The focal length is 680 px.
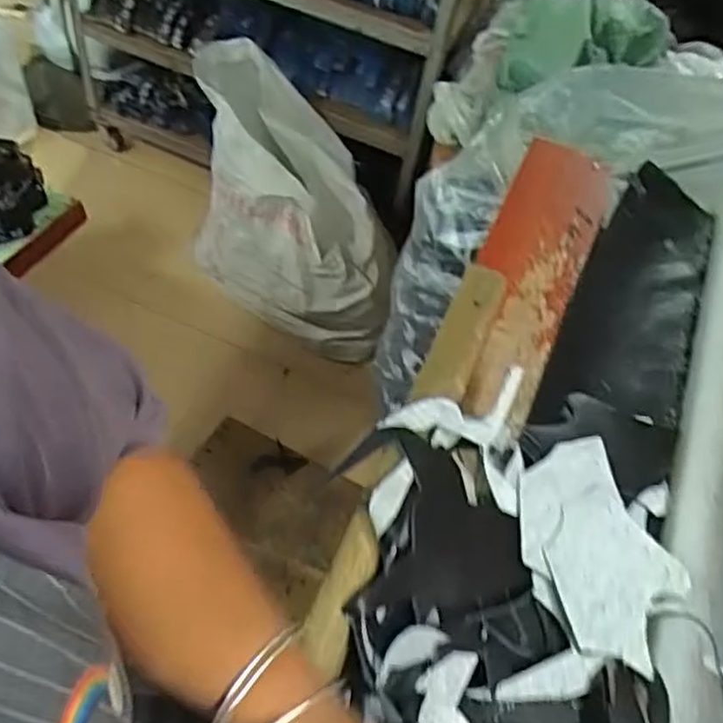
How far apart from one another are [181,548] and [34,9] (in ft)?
7.551

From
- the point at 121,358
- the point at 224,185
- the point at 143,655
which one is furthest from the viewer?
the point at 224,185

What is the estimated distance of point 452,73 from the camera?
158.9cm

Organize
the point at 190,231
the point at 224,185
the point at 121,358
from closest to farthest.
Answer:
the point at 121,358
the point at 224,185
the point at 190,231

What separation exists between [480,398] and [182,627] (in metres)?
0.373

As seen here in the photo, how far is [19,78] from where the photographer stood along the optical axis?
187.7 centimetres

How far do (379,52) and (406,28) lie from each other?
0.125 meters

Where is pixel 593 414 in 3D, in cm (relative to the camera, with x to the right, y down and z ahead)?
(21.3, 4.8, 62.4)

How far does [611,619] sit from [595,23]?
127.8 cm

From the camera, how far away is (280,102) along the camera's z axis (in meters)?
1.627

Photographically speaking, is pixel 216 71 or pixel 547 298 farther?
pixel 216 71

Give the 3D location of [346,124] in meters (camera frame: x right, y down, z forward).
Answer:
(-0.039, -0.604, 1.756)

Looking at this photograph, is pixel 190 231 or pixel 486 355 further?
pixel 190 231

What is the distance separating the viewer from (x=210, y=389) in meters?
1.858

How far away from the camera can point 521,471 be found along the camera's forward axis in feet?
1.813

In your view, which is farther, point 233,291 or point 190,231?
point 190,231

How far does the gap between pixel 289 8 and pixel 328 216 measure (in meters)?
0.472

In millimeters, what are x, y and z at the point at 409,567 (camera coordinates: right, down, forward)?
(34, 144, 471)

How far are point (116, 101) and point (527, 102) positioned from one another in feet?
4.496

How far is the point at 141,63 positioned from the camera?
1.868 metres

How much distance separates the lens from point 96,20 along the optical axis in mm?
1707

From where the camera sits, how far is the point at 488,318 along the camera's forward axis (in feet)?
2.023

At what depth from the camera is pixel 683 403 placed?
0.641 metres
